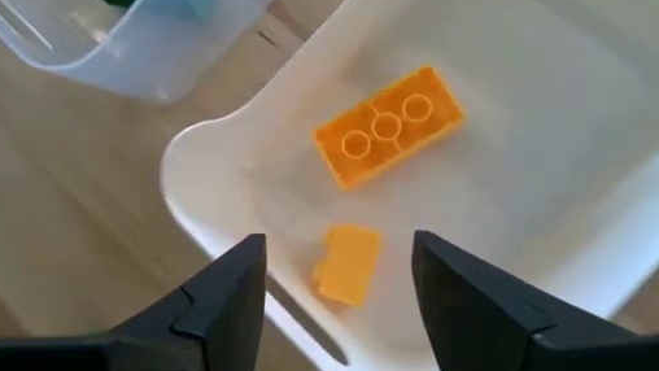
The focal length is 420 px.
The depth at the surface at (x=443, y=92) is 19 centimetres.
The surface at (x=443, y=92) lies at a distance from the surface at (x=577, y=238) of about 8 centimetres.
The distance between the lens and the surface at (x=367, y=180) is 21 centimetres.
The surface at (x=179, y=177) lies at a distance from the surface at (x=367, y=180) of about 10 centimetres.
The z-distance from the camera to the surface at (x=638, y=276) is 13 centimetres.
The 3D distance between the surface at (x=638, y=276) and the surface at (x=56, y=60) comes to 23 centimetres.
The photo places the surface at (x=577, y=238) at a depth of 18 centimetres.
